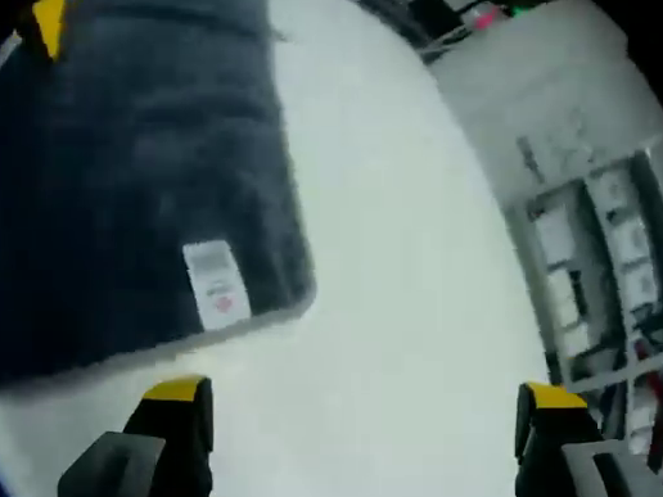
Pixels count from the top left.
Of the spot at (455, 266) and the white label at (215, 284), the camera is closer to the white label at (215, 284).
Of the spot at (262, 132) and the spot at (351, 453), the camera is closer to the spot at (351, 453).
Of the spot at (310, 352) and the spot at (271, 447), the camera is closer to the spot at (271, 447).
